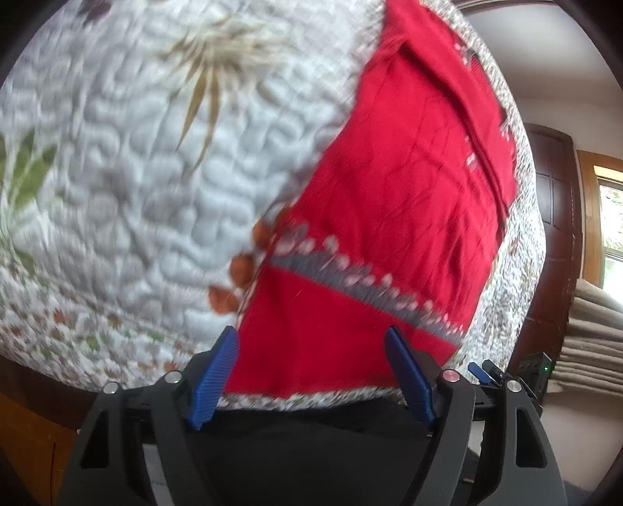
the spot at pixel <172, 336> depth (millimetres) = 142
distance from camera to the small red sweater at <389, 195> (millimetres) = 186
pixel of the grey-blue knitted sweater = Not in this picture
